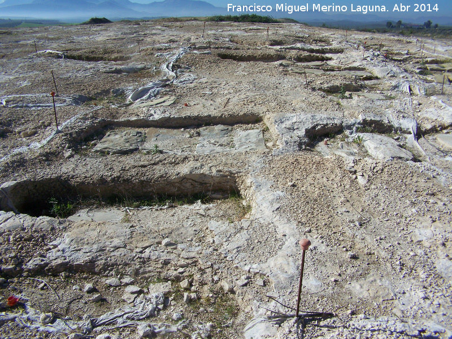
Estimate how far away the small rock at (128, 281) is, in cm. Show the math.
Edges: (120, 281), (134, 280)
Real size ≈ 13.4 cm
Size in pixels = √((134 - 120)² + (281 - 280)²) = 14 px
Focal length ≈ 290 px
Distance from the camera = focal length × real size / size in pixels = 290 × 13.4 / 14 = 277.6 cm
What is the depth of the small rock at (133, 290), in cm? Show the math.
Edges: (125, 289), (142, 289)
Real size ≈ 16.4 cm
Size in pixels = 142 - 125 = 17 px
Distance from the camera = focal length × real size / size in pixels = 290 × 16.4 / 17 = 279.8 cm
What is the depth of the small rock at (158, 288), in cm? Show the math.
Edges: (148, 289), (171, 286)
Real size ≈ 21.6 cm
Size in pixels = √((171 - 148)² + (289 - 286)²) = 23 px
Distance from the camera = focal length × real size / size in pixels = 290 × 21.6 / 23 = 272.3 cm
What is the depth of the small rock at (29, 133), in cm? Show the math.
Edges: (21, 134), (37, 131)
Real size ≈ 28.1 cm
Size in pixels = √((37 - 21)² + (134 - 131)²) = 16 px
Distance from the camera = focal length × real size / size in pixels = 290 × 28.1 / 16 = 509.3 cm
